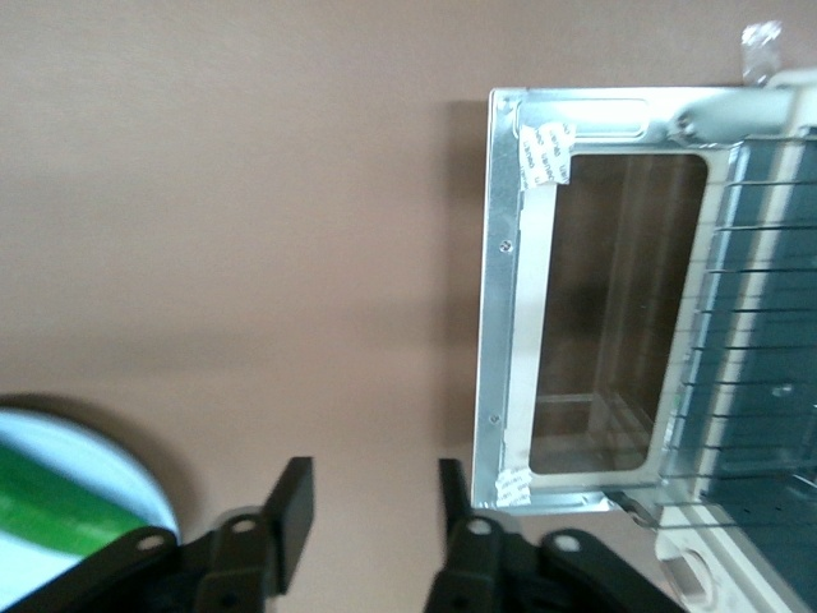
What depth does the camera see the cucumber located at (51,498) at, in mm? around 337 mm
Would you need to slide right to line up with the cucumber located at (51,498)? nope
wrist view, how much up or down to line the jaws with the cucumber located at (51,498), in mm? 102 mm down
